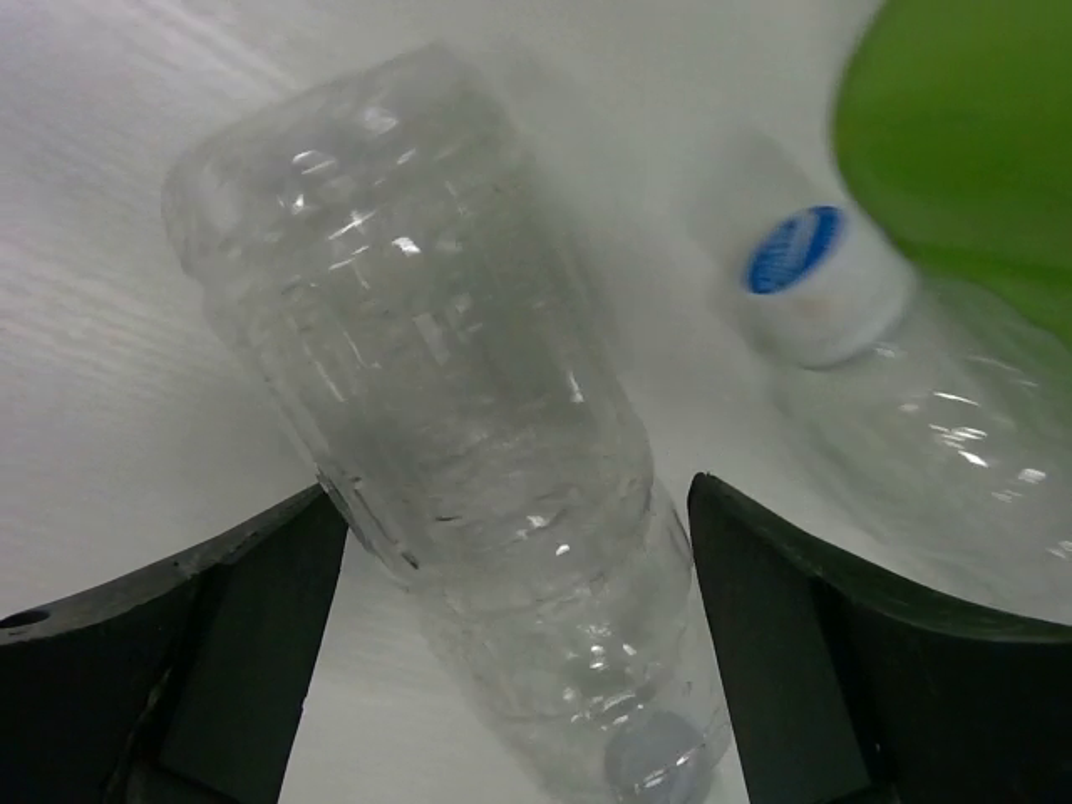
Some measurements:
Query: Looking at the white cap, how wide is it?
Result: Approx. 3.5 cm.
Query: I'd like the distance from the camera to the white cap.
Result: Approx. 13.7 cm.
